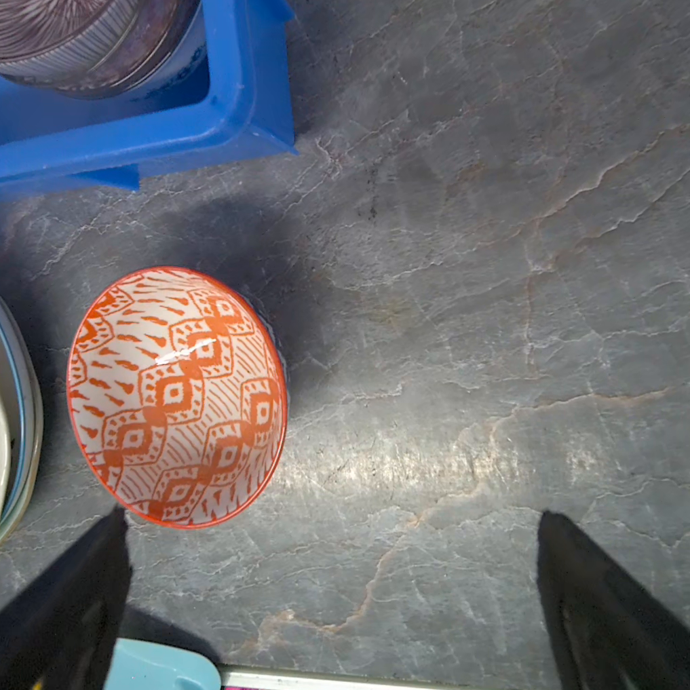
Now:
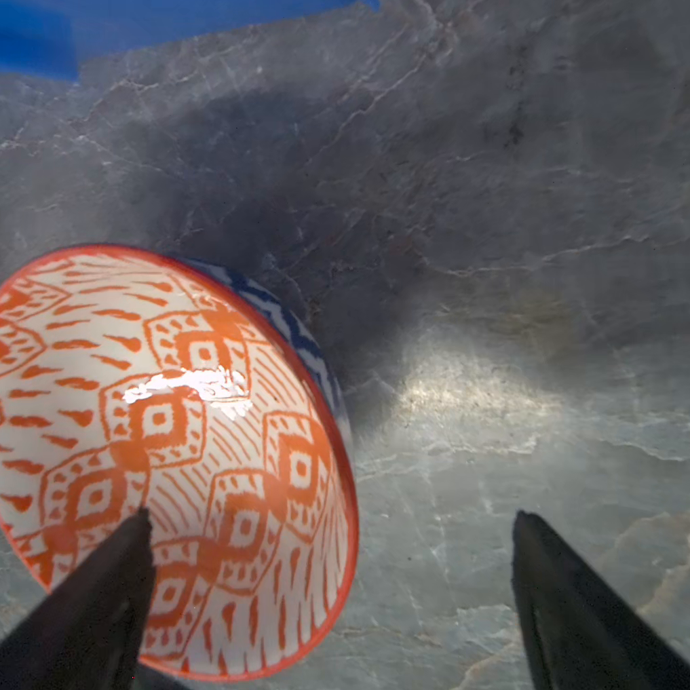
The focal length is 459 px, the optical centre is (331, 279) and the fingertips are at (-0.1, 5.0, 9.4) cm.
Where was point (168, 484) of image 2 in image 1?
[178, 435]
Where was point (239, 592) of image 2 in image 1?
[224, 485]
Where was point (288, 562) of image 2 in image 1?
[254, 463]
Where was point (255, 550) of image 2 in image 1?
[234, 465]
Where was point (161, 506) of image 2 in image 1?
[173, 448]
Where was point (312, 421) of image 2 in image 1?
[271, 380]
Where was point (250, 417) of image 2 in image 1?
[232, 386]
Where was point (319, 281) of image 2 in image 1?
[274, 299]
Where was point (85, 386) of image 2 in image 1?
[130, 367]
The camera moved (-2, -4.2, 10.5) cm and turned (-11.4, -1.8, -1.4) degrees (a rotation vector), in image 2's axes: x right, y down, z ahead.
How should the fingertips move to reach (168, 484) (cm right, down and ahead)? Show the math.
Match in image 1: (178, 435)
Lens distortion: small
Corrected for the turn = (178, 435) rotated by (11.4, 1.8, 1.4) degrees = (198, 334)
Disparity in y = 334 - 484 = -150 px
Pixels from centre = 334 - 279 = 55 px
Depth = (focal length × move down - pixels from centre × move ahead) / disparity = (459 × (-4.2) - 55 × 10.5) / (-150) = (-1927.8 - 577.5) / (-150) = -2505.3 / (-150) = 16.7 cm
Right of the camera ≈ -6.0 cm
Down from the camera ≈ 7.0 cm
From the fingertips = (right, down, depth) - fingertips = (-6.0, 7.0, 16.7) - (-0.1, 5.0, 9.4) = (-5.9, 2.0, 7.3) cm
Between the fingers? no
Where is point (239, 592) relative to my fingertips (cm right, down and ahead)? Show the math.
Match in image 1: (224, 485)
Lens distortion: small
Corrected for the turn = (224, 485) rotated by (11.4, 1.8, 1.4) degrees = (242, 380)
Disparity in y = 380 - 592 = -212 px
Pixels from centre = 380 - 279 = 101 px
Depth = (focal length × move down - pixels from centre × move ahead) / disparity = (459 × (-4.2) - 101 × 10.5) / (-212) = (-1927.8 - 1060.5) / (-212) = -2988.3 / (-212) = 14.1 cm
Right of the camera ≈ -2.8 cm
Down from the camera ≈ 9.0 cm
From the fingertips = (right, down, depth) - fingertips = (-2.8, 9.0, 14.1) - (-0.1, 5.0, 9.4) = (-2.7, 4.0, 4.7) cm
Between the fingers? no
